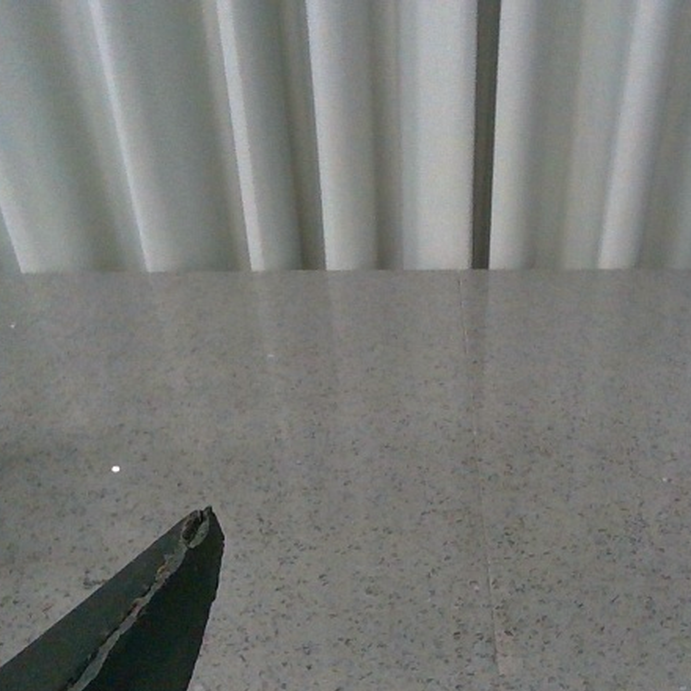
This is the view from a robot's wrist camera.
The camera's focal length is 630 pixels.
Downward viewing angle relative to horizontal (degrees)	27
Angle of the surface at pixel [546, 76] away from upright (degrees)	2
